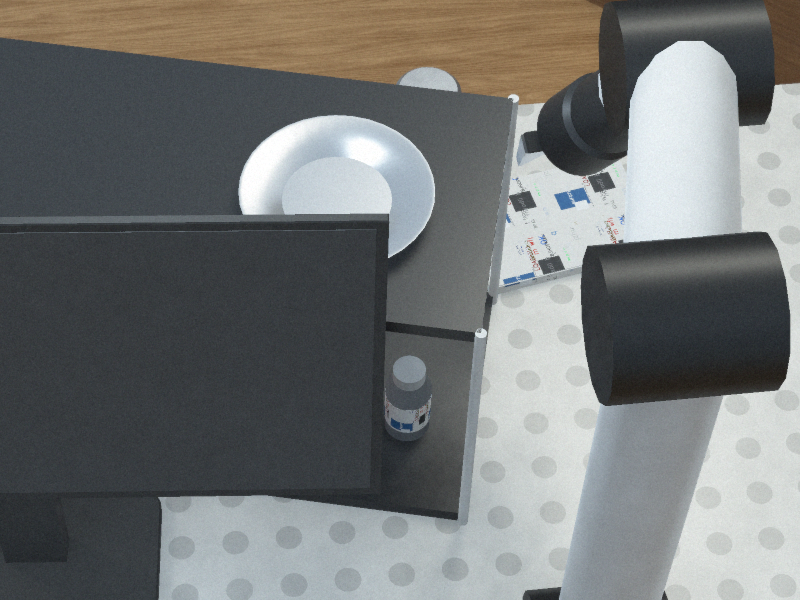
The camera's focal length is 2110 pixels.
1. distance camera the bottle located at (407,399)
Around 192 cm.
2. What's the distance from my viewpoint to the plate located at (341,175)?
Around 178 cm.
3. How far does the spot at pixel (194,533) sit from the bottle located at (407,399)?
Around 23 cm.
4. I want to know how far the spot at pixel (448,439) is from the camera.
Around 197 cm.
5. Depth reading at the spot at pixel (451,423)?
Around 198 cm.
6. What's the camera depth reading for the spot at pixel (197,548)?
Around 192 cm.
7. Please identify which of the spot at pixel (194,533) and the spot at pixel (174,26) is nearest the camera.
The spot at pixel (194,533).
